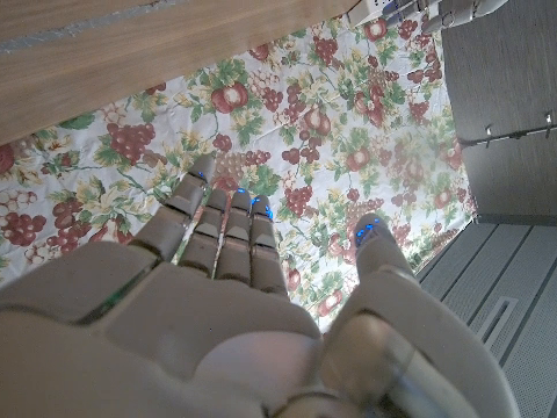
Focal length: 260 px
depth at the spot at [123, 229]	2 feet
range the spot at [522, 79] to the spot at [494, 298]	4 feet
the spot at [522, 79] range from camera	5 feet
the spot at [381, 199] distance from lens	3 feet
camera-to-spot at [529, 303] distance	5 feet
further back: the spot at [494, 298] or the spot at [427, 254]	the spot at [494, 298]
